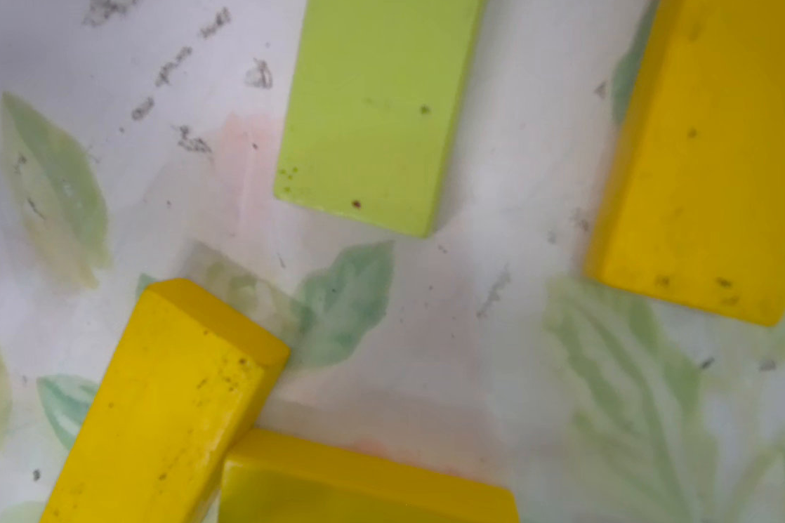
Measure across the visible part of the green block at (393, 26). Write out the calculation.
Actual size ≈ 3.0 cm
Opposite edges: (306, 7), (474, 45)
Size in pixels = √((474 − 306)² + (45 − 7)²) = 172 px
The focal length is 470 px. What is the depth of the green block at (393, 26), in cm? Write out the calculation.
Distance from the camera = focal length × actual size ÷ size in pixels = 470 × 3.0 ÷ 172 = 8.2 cm
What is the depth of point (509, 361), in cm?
10.0
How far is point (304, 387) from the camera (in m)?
0.108
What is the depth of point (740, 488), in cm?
9.6
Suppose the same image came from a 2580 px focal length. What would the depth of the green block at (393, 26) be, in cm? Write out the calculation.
Distance from the camera = focal length × actual size ÷ size in pixels = 2580 × 3.0 ÷ 172 = 45.0 cm
